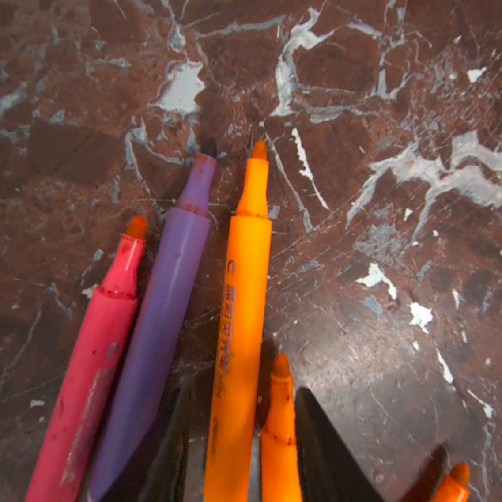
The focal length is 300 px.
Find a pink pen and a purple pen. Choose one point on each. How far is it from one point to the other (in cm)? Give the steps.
Pink pen: at (83, 396), depth ≈ 9.7 cm
Purple pen: at (151, 352), depth ≈ 10.0 cm
Offset across the image ≈ 2.5 cm
Depth offset = 10.0 - 9.7 = 0.3 cm
Distance = sqrt(offset across the image^2 + depth offset^2) = sqrt(2.5^2 + 0.3^2) = 2.5 cm
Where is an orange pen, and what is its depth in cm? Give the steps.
Location: (251, 228)
Opposite edges: (221, 320), (262, 324)
Size in pixels = sqrt((262 - 221)^2 + (324 - 320)^2) = 41 px
Real size ≈ 1.4 cm
Depth = focal length * real size / size in pixels = 300 * 1.4 / 41 = 10.2 cm
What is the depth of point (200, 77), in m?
0.113
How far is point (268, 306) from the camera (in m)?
0.115
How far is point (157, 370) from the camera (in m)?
0.101
